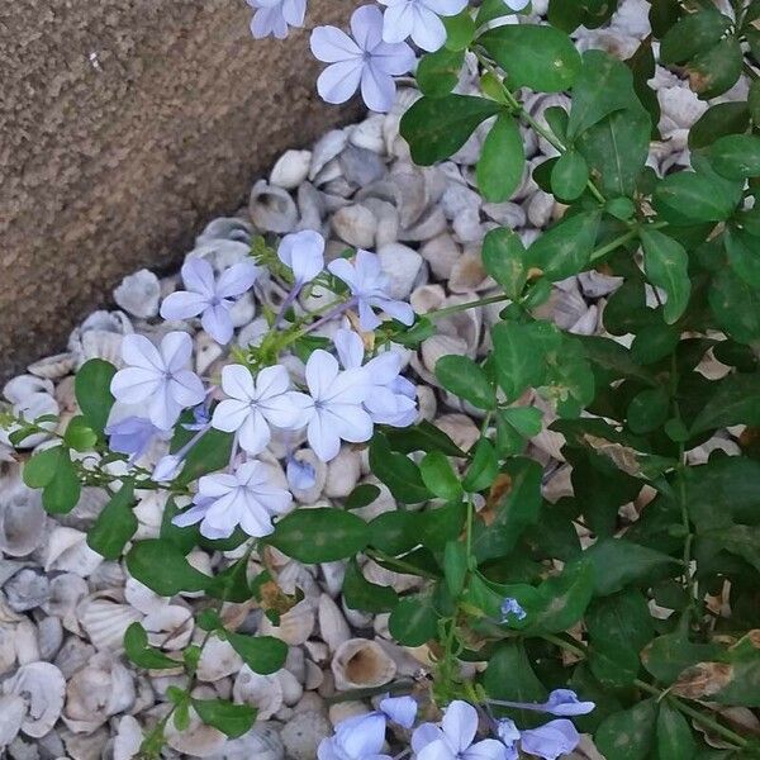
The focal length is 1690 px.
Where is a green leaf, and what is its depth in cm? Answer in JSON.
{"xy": [319, 535], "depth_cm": 51.1}
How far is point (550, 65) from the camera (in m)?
0.474
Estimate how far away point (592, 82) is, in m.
0.502
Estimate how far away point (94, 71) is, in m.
0.697
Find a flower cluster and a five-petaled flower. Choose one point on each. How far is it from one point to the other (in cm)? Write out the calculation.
Flower cluster: pixel (265, 386), depth ≈ 43.4 cm
Five-petaled flower: pixel (237, 502), depth ≈ 45.4 cm
Difference across the image ≈ 3.2 cm
Depth difference = 45.4 − 43.4 = 2.0 cm
Straight-line distance = √(difference across the image² + depth difference²) = √(3.2² + 2.0²) = 3.8 cm
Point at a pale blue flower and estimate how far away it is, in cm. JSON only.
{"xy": [360, 61], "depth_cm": 47.1}
